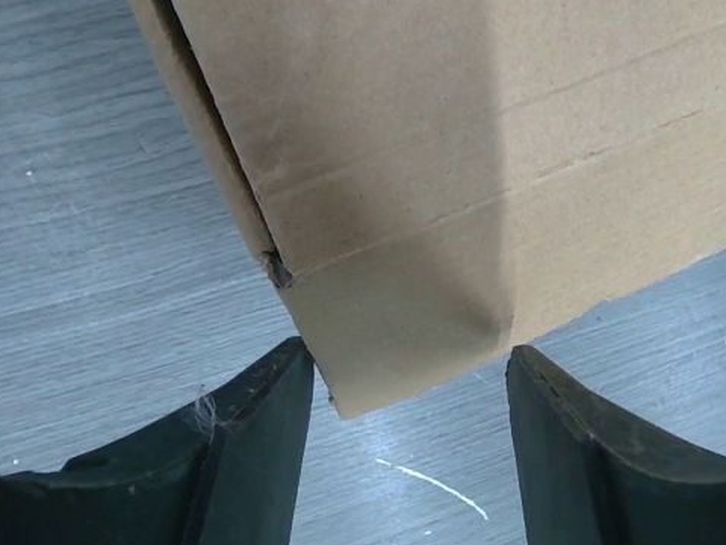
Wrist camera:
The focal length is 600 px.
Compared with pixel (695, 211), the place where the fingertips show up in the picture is lower.
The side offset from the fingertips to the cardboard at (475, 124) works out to 15 mm to the right.
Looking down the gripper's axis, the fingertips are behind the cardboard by 17 mm.
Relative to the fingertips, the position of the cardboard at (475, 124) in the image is higher.
